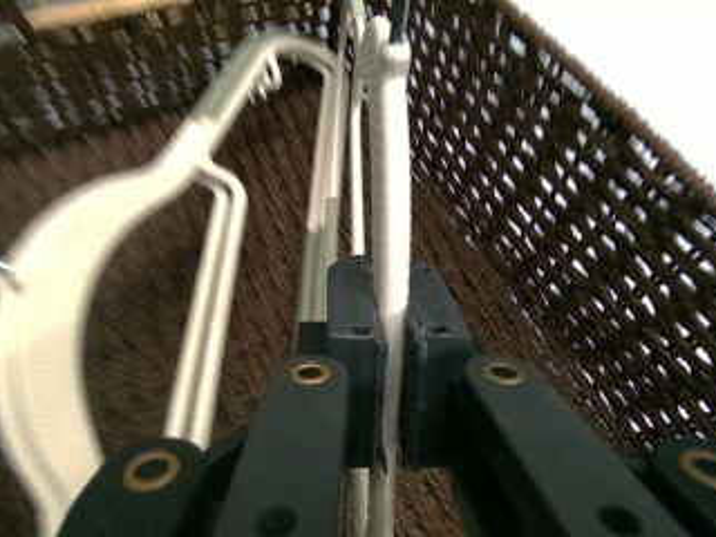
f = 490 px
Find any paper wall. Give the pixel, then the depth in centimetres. paper wall not found
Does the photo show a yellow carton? no
which one closer to camera, the basket wall @ x=594, y=224 or the surface at x=74, y=106? basket wall @ x=594, y=224
